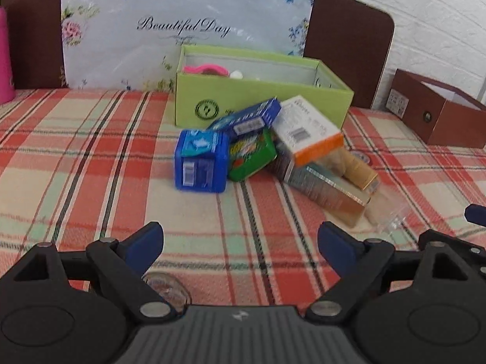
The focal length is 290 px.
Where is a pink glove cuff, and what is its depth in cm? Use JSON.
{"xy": [205, 69], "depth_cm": 38.2}
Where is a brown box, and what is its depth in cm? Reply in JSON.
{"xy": [443, 114], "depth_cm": 48.2}
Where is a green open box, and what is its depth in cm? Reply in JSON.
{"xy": [244, 89], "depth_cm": 40.4}
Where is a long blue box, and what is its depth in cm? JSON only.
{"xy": [248, 120], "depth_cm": 34.2}
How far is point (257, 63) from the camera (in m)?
0.539
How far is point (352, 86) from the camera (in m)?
0.606
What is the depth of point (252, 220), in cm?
30.0
